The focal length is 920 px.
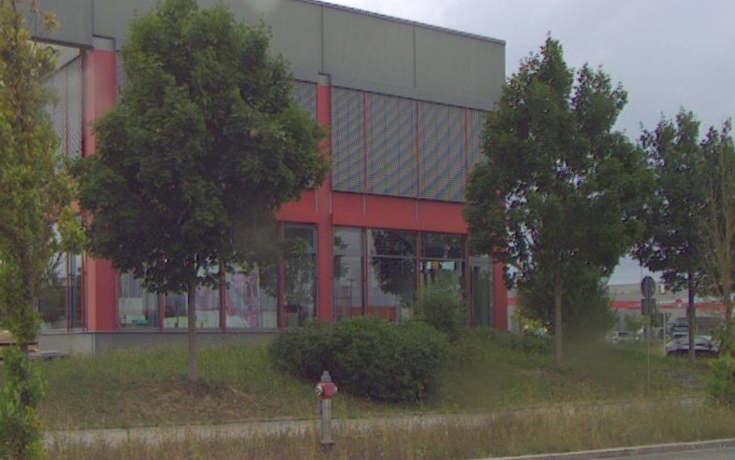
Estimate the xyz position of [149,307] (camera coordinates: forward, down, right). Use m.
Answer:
(29.18, 2.37, -7.00)

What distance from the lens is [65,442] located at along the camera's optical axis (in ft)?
36.3

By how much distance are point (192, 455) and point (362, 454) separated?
99.4 inches

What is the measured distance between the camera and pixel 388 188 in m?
33.4

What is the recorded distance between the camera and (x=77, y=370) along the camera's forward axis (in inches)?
718

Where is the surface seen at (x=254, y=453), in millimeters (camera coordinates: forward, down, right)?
(10945, 2587, -1332)

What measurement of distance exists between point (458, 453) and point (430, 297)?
1182 cm

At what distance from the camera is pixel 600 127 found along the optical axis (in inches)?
1154

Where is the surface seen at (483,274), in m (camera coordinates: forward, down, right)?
(36.24, 1.66, 4.20)

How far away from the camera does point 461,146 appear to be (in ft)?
118

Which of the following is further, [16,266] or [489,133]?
[489,133]

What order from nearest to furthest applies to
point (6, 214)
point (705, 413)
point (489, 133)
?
point (6, 214), point (705, 413), point (489, 133)

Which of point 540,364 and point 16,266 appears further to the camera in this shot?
point 540,364

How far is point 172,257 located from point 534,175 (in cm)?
1189

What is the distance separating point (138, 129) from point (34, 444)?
8692mm

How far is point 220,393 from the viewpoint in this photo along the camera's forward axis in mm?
18739

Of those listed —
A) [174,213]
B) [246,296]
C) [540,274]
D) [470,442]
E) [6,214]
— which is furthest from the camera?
[540,274]

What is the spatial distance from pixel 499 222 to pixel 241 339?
7.94 meters

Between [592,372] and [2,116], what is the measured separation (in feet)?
70.3

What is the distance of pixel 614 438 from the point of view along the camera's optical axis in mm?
15193

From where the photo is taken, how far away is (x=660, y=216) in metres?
32.0

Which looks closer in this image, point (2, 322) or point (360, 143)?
point (2, 322)

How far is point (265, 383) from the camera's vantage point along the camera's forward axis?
20.1 meters
